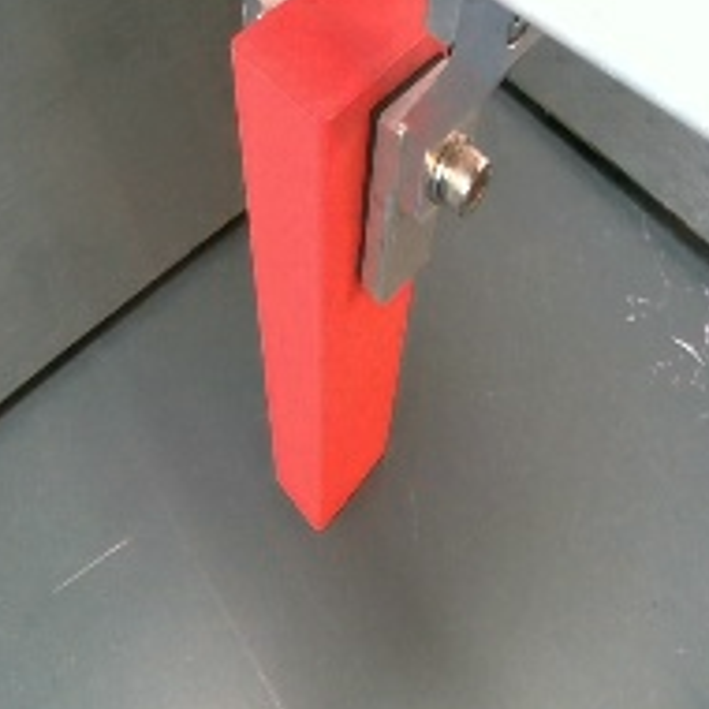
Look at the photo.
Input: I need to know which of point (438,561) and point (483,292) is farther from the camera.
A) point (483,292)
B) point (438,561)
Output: A) point (483,292)
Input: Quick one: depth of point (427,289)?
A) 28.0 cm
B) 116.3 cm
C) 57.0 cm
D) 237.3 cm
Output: A) 28.0 cm
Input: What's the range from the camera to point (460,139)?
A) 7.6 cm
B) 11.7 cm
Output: B) 11.7 cm
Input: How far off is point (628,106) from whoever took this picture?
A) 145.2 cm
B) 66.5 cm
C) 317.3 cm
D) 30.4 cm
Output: D) 30.4 cm
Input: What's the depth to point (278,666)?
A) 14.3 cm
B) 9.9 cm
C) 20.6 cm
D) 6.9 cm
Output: C) 20.6 cm
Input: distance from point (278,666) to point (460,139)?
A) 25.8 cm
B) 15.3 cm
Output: B) 15.3 cm
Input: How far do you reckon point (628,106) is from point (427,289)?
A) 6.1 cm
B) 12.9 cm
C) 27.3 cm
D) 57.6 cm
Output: B) 12.9 cm
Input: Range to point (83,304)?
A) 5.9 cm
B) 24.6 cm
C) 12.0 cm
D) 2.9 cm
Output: B) 24.6 cm
